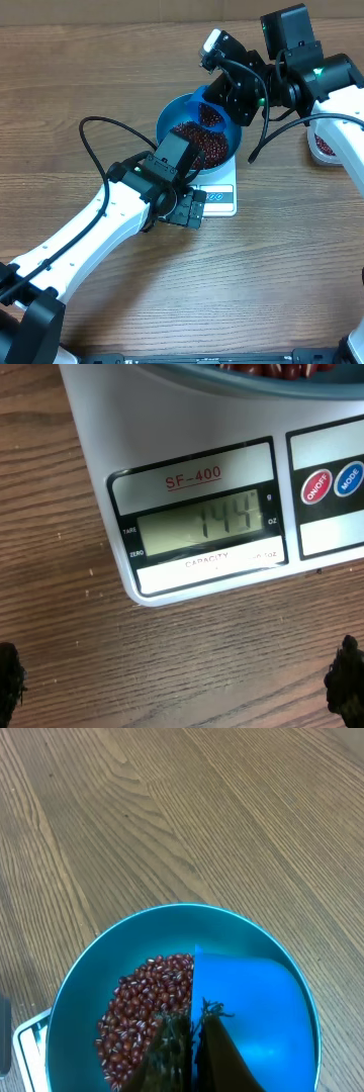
distance camera to point column 262, row 933: 22 centimetres
the beans located at column 143, row 1006 or point column 329, row 892 farther away: point column 329, row 892
further back: the bowl located at column 77, row 1016 or point column 196, row 771: point column 196, row 771
3D dist the beans located at column 143, row 1006 to point column 191, row 879: 15 centimetres
sensor-to-point column 34, row 948 distance: 34 centimetres
